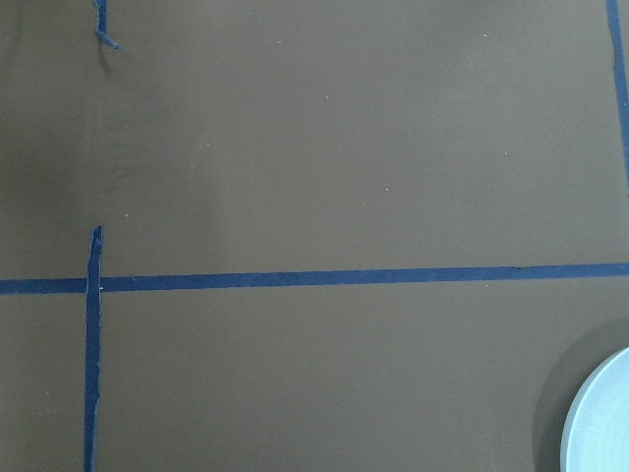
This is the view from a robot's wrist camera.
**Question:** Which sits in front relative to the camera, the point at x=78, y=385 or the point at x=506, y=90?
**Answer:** point at x=78, y=385

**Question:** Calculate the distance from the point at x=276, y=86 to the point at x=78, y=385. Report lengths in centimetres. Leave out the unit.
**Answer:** 24.7

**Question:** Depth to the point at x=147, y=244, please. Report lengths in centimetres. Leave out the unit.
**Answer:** 31.5

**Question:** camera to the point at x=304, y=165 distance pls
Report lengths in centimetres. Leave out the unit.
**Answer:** 33.1

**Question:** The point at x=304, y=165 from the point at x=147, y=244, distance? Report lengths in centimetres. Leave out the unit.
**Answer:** 12.2

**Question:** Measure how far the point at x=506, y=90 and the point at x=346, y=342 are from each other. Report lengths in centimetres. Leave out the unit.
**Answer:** 22.8

